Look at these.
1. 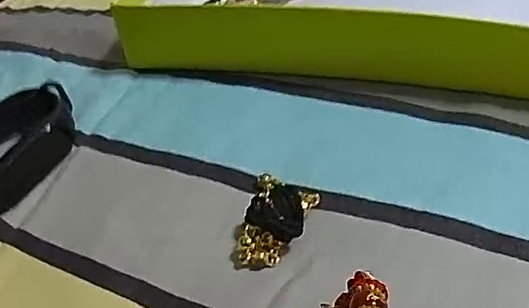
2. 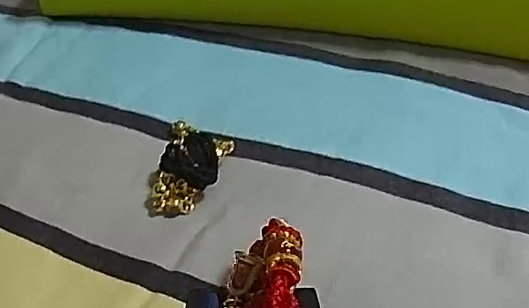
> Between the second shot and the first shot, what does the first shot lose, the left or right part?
right
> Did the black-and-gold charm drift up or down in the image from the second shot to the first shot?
down
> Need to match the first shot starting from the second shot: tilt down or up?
up
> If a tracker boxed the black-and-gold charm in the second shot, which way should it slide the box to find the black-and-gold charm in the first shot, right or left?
right
